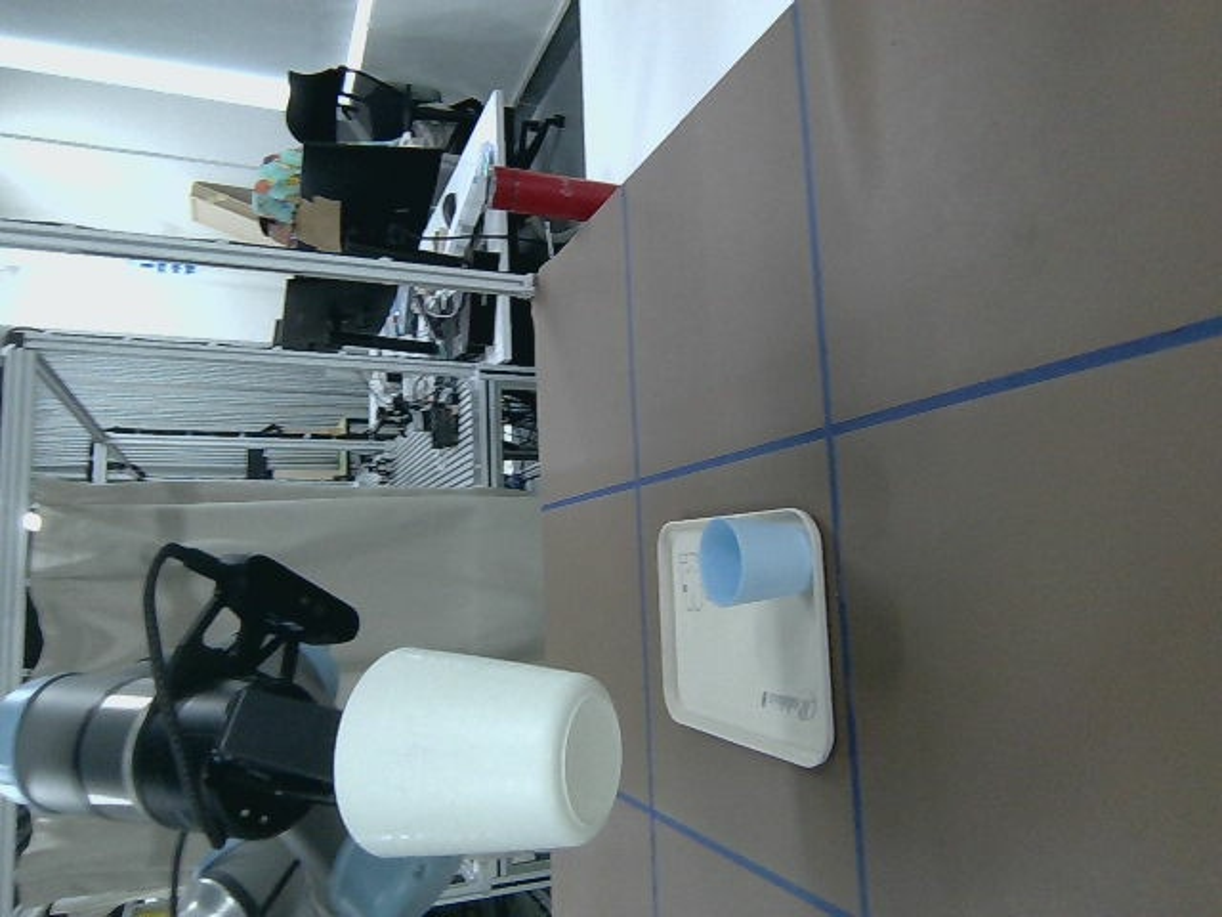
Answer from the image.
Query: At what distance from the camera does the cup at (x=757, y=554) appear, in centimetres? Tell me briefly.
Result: From the viewpoint of this photo, the cup at (x=757, y=554) is 72.2cm away.
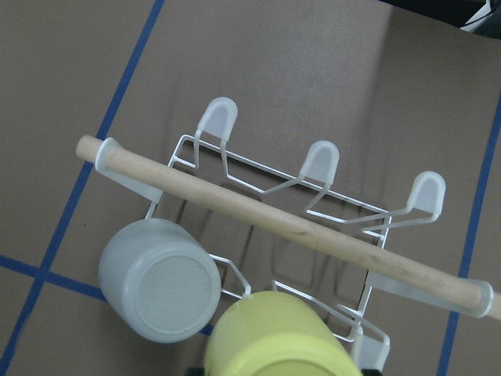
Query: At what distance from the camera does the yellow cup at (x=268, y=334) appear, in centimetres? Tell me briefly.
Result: From the viewpoint of this photo, the yellow cup at (x=268, y=334) is 13.7cm away.
